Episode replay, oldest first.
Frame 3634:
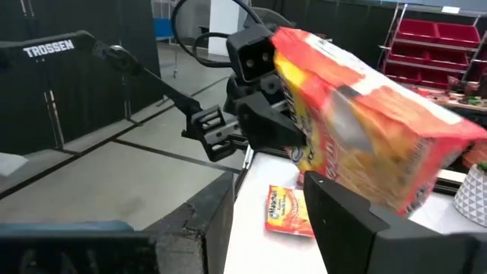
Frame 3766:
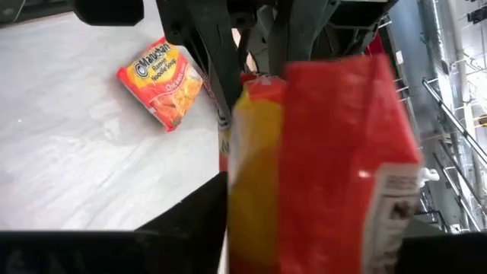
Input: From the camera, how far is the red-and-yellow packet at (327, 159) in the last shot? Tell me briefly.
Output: Close to 0.2 ft.
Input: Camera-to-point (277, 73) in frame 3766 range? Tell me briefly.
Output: Somewhere near 0.4 ft.
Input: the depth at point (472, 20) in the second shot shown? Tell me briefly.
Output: About 11.8 ft from the camera.
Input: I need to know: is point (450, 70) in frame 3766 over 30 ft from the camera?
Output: No
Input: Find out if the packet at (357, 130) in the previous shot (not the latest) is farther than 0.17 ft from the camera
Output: Yes
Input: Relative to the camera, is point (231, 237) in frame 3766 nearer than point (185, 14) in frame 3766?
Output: Yes
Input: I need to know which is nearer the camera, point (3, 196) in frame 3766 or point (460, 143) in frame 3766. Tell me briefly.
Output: Closer: point (3, 196) in frame 3766
